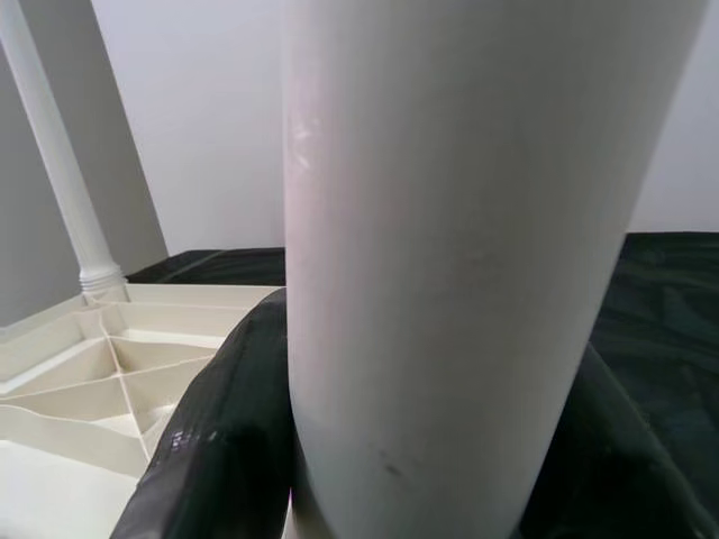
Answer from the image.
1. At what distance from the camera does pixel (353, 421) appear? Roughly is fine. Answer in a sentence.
Looking through the camera, pixel (353, 421) is about 5 centimetres away.
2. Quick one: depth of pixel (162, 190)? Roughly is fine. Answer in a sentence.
The camera is separated from pixel (162, 190) by 80 centimetres.
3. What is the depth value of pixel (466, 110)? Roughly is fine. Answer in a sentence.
The depth of pixel (466, 110) is 4 centimetres.
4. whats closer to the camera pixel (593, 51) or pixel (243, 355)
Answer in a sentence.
When pixel (593, 51) and pixel (243, 355) are compared by distance to the camera, the closer is pixel (593, 51).
